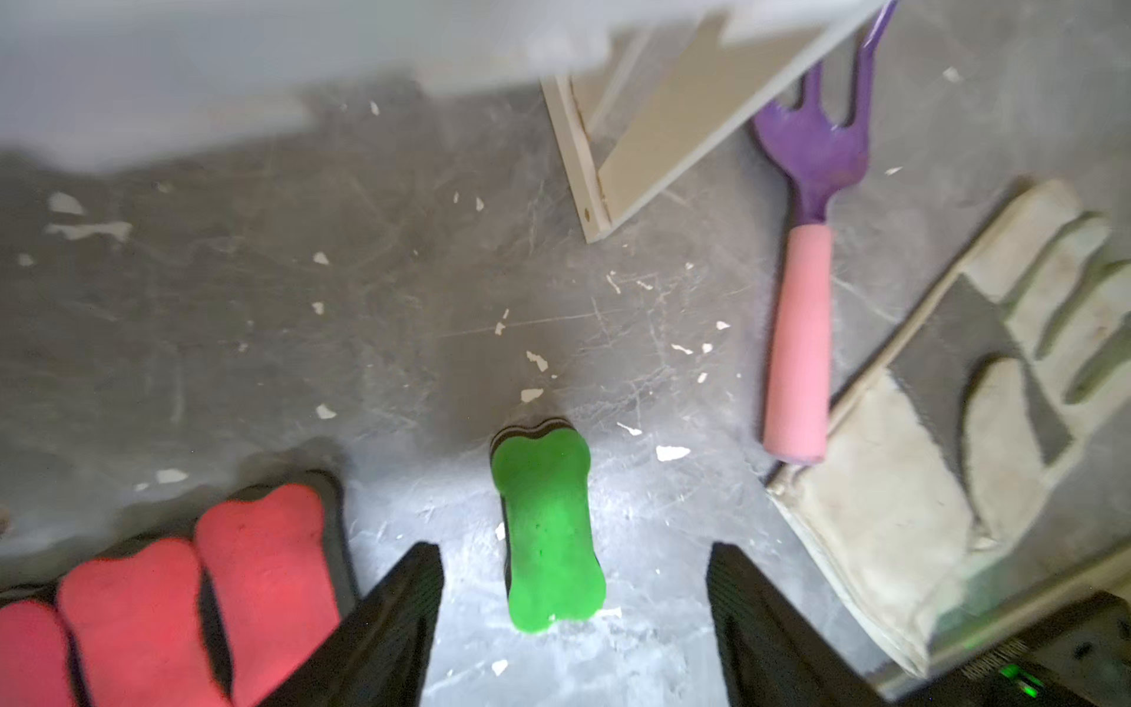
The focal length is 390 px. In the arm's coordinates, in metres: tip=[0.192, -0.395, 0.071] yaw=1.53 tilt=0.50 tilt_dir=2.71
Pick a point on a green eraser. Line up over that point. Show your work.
Green eraser: pixel (539, 465)
Going straight down, the gripper lands at: (537, 480)
Offset right in the image ~ 0.001 m
Offset up in the image ~ 0.005 m
Image right, in the arm's axes = (cos(yaw), sin(yaw)) = (cos(1.53), sin(1.53)) = (0.041, 0.999)
Image up, in the arm's axes = (-sin(yaw), cos(yaw)) = (-0.999, 0.041)
Move = offset right * image right + offset up * image up = 0.001 * (0.041, 0.999) + 0.005 * (-0.999, 0.041) = (-0.005, 0.001) m
New position = tip + move = (0.192, -0.395) + (-0.005, 0.001) = (0.187, -0.394) m
Length of the move = sqrt((-0.005)**2 + 0.001**2) = 0.005 m
Lined up before the move (within 0.02 m)? 0.005 < 0.02, so yes
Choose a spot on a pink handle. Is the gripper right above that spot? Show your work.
Pink handle: pixel (795, 430)
Going straight down, the gripper lands at: (537, 480)
Offset right in the image ~ 0.118 m
Offset up in the image ~ 0.013 m
Image right, in the arm's axes = (cos(yaw), sin(yaw)) = (cos(1.53), sin(1.53)) = (0.041, 0.999)
Image up, in the arm's axes = (-sin(yaw), cos(yaw)) = (-0.999, 0.041)
Move = offset right * image right + offset up * image up = 0.118 * (0.041, 0.999) + 0.013 * (-0.999, 0.041) = (-0.008, 0.118) m
New position = tip + move = (0.192, -0.395) + (-0.008, 0.118) = (0.184, -0.277) m
Length of the move = sqrt((-0.008)**2 + 0.118**2) = 0.118 m
Lined up (within 0.02 m)? 0.118 >= 0.02, so no
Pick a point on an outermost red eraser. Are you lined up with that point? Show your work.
Outermost red eraser: pixel (257, 538)
Going straight down, the gripper lands at: (537, 480)
Offset right in the image ~ -0.097 m
Offset up in the image ~ -0.013 m
Image right, in the arm's axes = (cos(yaw), sin(yaw)) = (cos(1.53), sin(1.53)) = (0.041, 0.999)
Image up, in the arm's axes = (-sin(yaw), cos(yaw)) = (-0.999, 0.041)
Move = offset right * image right + offset up * image up = -0.097 * (0.041, 0.999) + (-0.013) * (-0.999, 0.041) = (0.009, -0.097) m
New position = tip + move = (0.192, -0.395) + (0.009, -0.097) = (0.201, -0.492) m
Length of the move = sqrt(0.009**2 + (-0.097)**2) = 0.097 m
Lined up (within 0.02 m)? 0.097 >= 0.02, so no
